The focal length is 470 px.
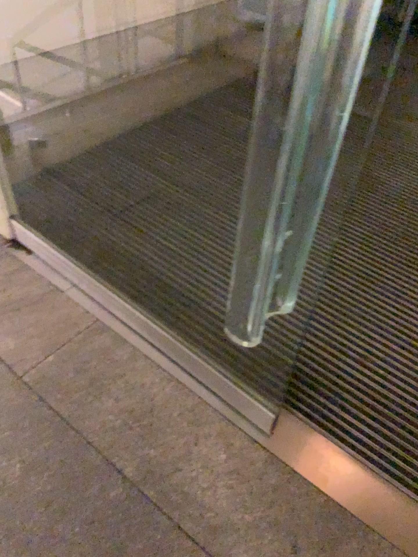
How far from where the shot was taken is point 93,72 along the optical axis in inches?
107

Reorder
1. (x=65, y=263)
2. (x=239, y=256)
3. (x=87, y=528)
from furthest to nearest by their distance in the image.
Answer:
(x=239, y=256), (x=65, y=263), (x=87, y=528)

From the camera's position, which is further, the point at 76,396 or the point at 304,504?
the point at 76,396

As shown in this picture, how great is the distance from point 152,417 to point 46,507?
1.14 feet

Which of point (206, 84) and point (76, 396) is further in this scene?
point (206, 84)

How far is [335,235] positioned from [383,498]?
44.0 inches

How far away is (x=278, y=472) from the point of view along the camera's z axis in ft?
4.11

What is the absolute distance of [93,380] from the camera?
1.42 m

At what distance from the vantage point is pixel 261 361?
5.01ft

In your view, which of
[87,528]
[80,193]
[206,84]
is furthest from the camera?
[206,84]

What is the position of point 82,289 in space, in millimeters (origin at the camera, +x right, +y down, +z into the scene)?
(-452, 60, 1682)

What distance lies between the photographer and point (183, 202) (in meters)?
2.12

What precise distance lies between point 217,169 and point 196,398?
130 centimetres

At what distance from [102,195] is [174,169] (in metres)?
0.40

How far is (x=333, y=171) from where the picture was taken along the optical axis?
242 centimetres

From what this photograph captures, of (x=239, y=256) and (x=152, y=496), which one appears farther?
(x=239, y=256)

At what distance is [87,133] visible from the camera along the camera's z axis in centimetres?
251

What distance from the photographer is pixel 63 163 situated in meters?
2.29

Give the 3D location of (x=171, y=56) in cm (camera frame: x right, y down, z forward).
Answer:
(-25, -147, 318)

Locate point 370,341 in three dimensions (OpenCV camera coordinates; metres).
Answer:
(0.56, 0.24, 1.60)

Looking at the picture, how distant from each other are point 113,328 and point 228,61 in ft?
8.30

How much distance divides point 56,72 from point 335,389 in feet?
7.16

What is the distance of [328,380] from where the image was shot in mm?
1476
